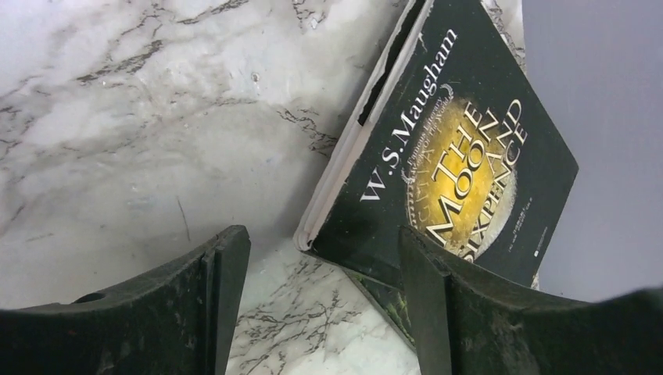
For alignment with the black book at pixel (454, 166), would you move the gripper left or right?
right

remaining fingertip advance to the black book at pixel (454, 166), in centimeters?
4.6 cm

